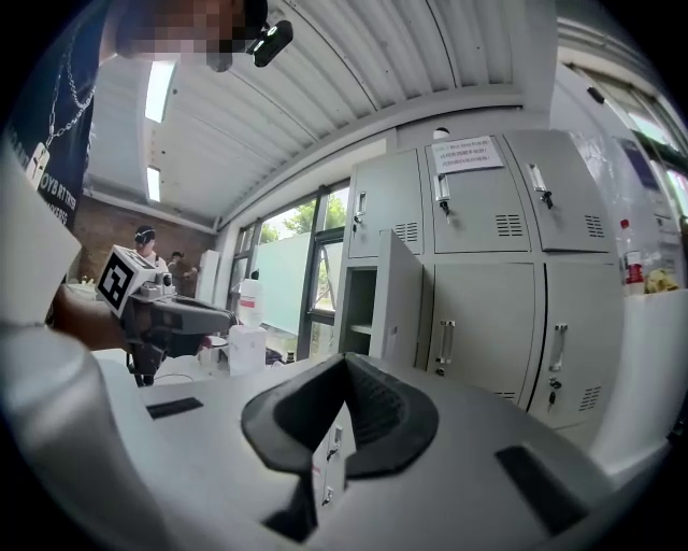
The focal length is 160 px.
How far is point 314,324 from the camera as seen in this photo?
173.1 centimetres

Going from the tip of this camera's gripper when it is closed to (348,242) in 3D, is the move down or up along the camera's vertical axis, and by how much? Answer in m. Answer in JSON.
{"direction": "up", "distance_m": 0.166}

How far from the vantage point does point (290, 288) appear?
2.02 m

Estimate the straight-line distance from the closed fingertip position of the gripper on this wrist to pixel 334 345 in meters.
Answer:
0.48

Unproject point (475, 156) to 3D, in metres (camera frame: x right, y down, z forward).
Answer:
(0.414, -0.371, 0.367)

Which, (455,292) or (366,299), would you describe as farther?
(366,299)

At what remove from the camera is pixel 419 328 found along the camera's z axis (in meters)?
0.40

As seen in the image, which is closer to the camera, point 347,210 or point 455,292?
point 455,292

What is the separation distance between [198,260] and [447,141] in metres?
5.19

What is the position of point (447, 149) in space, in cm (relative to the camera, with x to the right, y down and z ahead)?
(35.2, -42.9, 42.5)

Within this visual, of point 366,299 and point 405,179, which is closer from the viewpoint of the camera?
point 405,179

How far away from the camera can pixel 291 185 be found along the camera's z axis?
1901mm

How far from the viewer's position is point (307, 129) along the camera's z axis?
136.7cm

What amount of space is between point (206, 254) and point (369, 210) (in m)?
3.78

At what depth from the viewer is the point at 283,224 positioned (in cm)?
243.7

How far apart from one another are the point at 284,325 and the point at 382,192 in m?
1.98

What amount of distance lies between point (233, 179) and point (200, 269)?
90.14 inches

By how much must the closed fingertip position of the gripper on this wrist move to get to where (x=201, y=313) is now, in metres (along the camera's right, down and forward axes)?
(-0.172, -0.003, 0.053)

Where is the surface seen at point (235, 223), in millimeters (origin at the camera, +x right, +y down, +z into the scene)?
(-2467, -1122, 3166)

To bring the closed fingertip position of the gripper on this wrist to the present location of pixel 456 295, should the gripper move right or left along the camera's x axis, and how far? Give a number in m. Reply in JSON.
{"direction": "right", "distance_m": 0.285}

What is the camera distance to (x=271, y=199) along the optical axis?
2239 millimetres

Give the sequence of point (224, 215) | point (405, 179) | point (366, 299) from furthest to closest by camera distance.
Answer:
point (224, 215)
point (366, 299)
point (405, 179)

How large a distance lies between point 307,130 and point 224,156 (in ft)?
4.28

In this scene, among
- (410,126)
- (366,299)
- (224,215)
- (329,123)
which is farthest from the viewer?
(224,215)

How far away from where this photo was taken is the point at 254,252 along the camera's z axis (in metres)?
2.77

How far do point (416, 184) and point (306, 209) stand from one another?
193.3cm

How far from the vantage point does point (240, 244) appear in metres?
3.38
